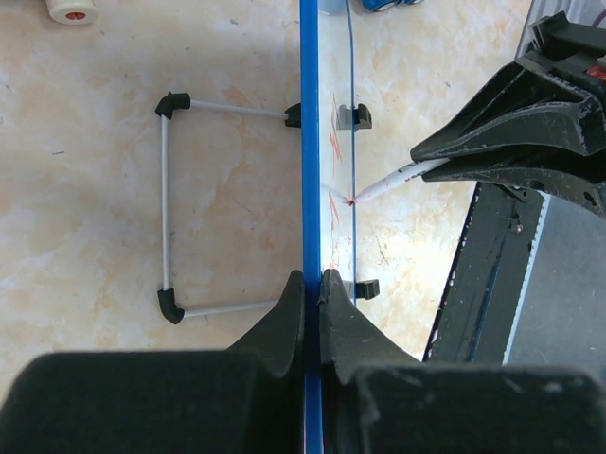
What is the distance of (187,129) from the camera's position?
0.295 meters

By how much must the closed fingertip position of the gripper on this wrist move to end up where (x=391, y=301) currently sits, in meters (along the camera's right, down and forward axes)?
(0.080, 0.052, 0.242)

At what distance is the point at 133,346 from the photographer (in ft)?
0.913

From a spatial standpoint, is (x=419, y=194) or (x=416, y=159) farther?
(x=419, y=194)

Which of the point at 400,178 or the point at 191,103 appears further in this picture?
the point at 191,103

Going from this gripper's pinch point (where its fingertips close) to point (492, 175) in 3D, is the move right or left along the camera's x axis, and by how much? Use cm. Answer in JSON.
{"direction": "right", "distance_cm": 10.0}

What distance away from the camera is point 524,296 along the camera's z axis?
490 mm

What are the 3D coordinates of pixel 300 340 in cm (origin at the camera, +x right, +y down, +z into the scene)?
(0.0, 2.4, 8.5)

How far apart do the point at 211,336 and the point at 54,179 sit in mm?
148

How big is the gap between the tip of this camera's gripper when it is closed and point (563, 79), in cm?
14.3

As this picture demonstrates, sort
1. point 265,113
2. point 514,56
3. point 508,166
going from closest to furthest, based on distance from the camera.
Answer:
point 508,166 < point 265,113 < point 514,56

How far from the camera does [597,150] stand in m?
0.158

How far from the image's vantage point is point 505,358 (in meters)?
0.471

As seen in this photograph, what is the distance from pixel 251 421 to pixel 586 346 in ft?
2.237

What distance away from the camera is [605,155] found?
6.69 inches

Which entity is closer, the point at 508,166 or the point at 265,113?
the point at 508,166

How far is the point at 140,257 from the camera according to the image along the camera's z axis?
28.0 cm

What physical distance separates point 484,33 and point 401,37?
0.131 meters

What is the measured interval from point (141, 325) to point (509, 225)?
41.0cm

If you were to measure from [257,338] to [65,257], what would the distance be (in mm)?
221

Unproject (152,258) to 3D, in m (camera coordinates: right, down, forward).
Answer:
(-0.103, 0.022, 0.284)

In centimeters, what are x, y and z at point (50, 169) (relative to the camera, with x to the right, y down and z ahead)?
(-15.5, -3.5, 25.5)

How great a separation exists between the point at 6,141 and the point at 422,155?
249mm

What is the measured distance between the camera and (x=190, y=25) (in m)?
0.295

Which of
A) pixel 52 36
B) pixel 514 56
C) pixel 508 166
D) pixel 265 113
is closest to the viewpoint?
pixel 508 166

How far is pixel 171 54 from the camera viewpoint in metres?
0.289

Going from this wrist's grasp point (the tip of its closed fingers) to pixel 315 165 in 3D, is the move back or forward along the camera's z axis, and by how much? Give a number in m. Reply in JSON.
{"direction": "back", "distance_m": 0.023}
